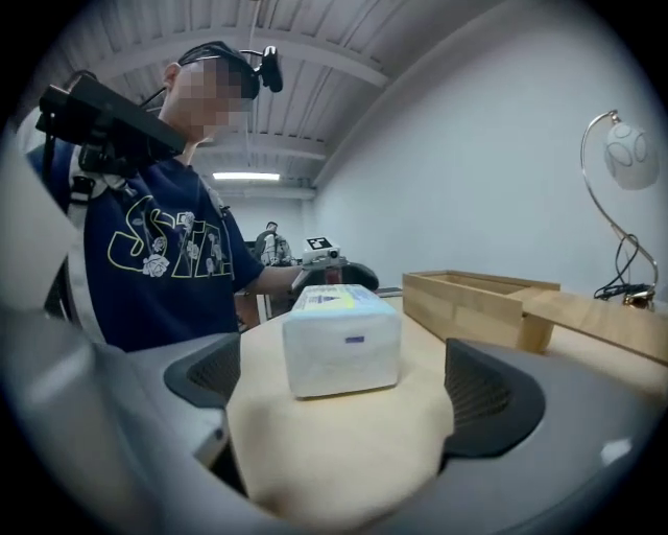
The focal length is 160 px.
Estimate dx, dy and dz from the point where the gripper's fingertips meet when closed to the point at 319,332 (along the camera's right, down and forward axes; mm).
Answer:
(-4, 0, 6)

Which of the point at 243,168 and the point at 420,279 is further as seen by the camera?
the point at 243,168

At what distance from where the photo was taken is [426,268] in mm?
1260

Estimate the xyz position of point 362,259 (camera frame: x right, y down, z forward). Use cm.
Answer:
(39.6, -4.1, 217.5)

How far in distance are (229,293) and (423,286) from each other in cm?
41.3

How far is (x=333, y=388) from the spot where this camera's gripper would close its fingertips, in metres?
0.06

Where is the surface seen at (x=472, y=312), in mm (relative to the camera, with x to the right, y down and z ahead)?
(156, 57, 139)

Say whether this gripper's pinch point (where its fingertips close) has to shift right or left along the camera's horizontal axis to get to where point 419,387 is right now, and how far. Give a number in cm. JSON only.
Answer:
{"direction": "right", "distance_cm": 8.6}

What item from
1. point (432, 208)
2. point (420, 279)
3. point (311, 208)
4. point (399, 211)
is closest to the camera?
point (420, 279)

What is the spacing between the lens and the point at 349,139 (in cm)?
208.6

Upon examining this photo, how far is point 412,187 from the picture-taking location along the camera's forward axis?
1281 millimetres

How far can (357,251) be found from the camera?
2281 millimetres

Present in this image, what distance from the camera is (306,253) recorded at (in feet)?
1.11

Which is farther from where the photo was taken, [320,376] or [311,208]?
[311,208]

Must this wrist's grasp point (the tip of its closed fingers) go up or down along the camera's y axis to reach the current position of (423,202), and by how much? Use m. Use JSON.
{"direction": "up", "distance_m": 0.577}

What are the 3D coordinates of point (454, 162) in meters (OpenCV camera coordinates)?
(0.889, -0.741, 0.876)

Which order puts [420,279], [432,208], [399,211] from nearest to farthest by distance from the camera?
[420,279] → [432,208] → [399,211]

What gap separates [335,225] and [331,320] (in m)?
2.87

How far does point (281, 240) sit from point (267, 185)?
255.4cm

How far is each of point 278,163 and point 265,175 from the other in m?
0.75

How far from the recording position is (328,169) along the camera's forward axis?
2.98 meters

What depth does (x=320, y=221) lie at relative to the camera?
3.57 meters

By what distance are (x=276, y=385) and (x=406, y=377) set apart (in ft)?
0.43

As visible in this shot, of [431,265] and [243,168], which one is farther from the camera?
[243,168]

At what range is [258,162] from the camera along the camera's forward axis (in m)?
2.97

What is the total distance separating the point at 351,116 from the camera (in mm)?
1799

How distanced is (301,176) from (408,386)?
14.816 ft
